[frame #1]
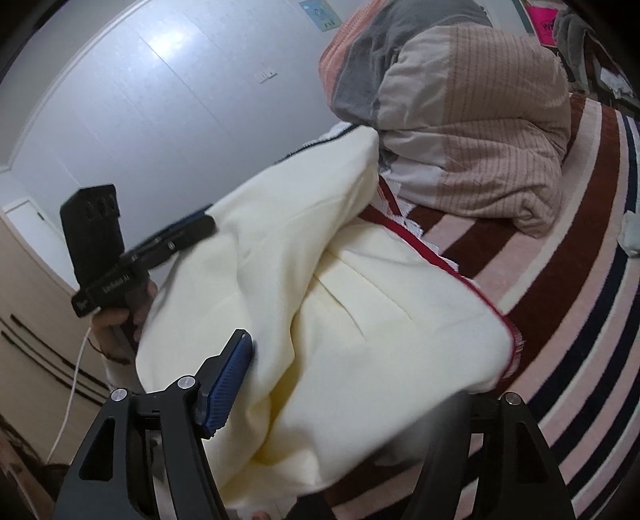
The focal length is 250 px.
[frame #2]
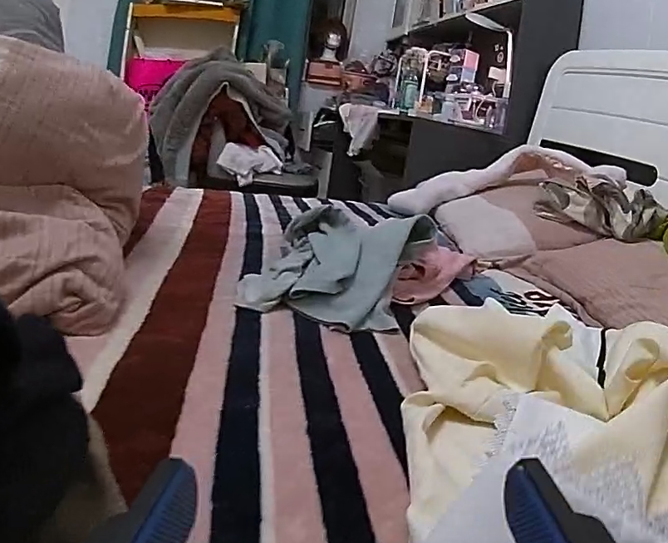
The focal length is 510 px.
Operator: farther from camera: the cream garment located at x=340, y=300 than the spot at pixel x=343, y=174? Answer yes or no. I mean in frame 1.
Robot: No.
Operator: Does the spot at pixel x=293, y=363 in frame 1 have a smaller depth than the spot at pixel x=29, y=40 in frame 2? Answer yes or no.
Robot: Yes.
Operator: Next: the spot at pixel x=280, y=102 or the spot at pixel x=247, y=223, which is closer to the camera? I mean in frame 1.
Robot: The spot at pixel x=247, y=223.
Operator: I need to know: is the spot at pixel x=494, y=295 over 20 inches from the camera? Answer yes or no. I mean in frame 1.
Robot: No.
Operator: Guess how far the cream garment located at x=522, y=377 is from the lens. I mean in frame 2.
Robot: 17.7 inches.
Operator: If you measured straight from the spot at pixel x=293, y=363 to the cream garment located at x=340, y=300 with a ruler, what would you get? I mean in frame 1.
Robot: 1.7 inches.
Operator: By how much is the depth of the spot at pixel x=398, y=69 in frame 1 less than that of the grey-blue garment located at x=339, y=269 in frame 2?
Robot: 14.2 inches.
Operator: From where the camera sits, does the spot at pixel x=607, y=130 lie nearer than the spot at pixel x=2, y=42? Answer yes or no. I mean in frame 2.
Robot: No.
